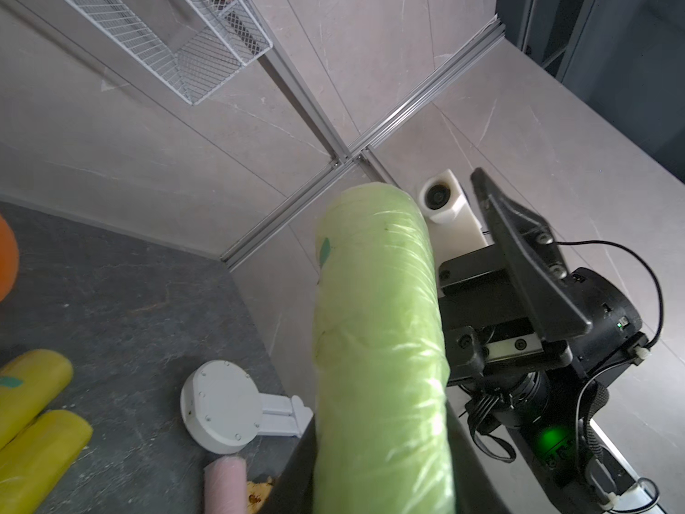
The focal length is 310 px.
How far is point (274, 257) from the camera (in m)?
0.847
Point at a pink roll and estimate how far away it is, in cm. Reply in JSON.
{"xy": [227, 471], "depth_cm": 40.3}
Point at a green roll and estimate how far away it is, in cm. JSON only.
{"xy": [398, 483], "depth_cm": 6.0}
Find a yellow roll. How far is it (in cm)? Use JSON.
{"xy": [42, 452], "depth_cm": 26.2}
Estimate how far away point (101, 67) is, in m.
0.410
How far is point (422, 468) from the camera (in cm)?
6.2
